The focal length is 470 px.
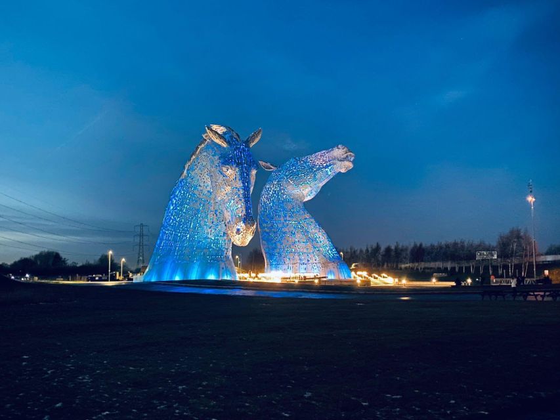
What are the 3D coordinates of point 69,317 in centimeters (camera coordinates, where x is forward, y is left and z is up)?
(1440, 642, -329)

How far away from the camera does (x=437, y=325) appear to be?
468 inches

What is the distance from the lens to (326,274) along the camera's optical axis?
132 ft

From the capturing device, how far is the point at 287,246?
40094 mm

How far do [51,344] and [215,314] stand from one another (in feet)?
21.6

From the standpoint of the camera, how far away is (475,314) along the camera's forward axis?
48.6 ft

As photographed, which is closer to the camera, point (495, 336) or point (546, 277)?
point (495, 336)

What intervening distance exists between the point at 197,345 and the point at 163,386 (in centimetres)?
315

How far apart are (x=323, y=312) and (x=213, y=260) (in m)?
19.9

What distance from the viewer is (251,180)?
3297cm

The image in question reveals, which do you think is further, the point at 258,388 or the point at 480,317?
the point at 480,317

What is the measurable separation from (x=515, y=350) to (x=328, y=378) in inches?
158

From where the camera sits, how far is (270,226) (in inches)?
1580

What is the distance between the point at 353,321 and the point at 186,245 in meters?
23.8

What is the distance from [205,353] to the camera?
27.3ft

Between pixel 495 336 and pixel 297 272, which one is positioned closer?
pixel 495 336

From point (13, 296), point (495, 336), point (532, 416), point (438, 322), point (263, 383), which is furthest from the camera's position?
point (13, 296)

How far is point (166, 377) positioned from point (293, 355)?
7.74ft

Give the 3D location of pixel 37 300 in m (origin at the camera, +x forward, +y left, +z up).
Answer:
(20.52, 10.55, -3.95)

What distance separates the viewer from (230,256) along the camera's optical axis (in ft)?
118

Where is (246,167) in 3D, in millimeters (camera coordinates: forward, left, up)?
(31328, 2220, 2808)

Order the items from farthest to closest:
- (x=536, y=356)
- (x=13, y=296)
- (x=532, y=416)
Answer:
(x=13, y=296), (x=536, y=356), (x=532, y=416)

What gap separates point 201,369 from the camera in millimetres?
7016
